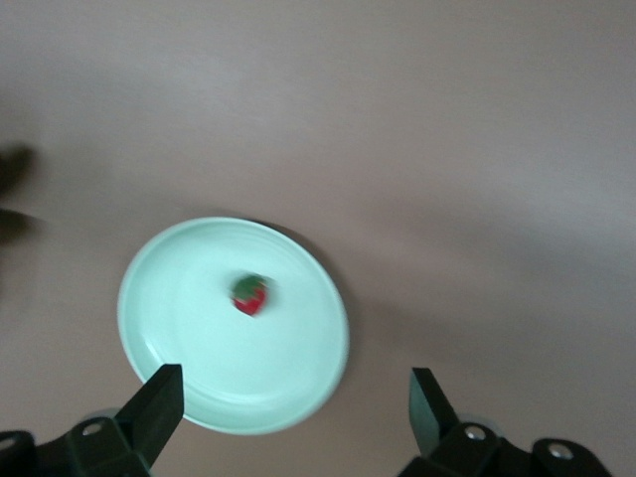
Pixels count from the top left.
Which way to the green plate at pixel <180, 299> from the tool tip, left or right?
Answer:
Left!
How much reach is still needed along the approach axis to get level with the green plate at pixel <180, 299>? In m, please. A rough figure will do.
Answer:
0.19 metres or so.
